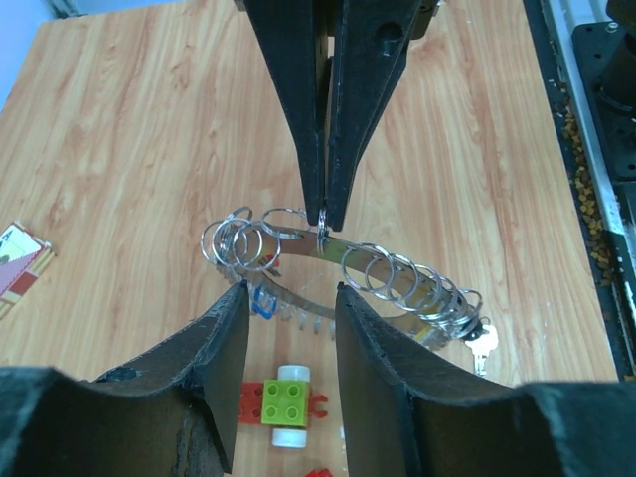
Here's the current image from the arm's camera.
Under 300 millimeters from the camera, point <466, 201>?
no
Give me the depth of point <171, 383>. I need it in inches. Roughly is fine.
approximately 3 inches
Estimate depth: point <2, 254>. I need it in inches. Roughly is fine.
approximately 18 inches
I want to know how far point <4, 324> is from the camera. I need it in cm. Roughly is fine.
approximately 44 centimeters
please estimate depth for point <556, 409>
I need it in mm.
approximately 33 millimeters
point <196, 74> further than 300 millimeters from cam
yes
